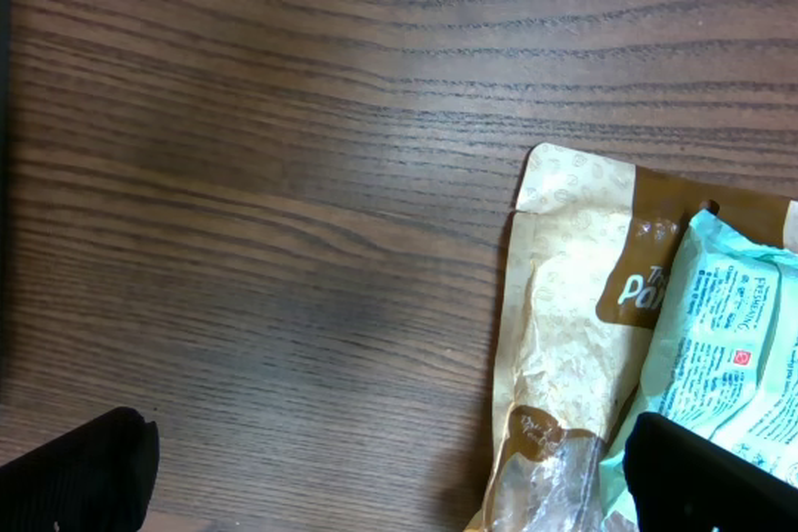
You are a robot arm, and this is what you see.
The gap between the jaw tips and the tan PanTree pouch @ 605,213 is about 0.140m.
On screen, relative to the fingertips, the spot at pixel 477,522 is lower.
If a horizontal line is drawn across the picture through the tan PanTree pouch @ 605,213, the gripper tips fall below it.
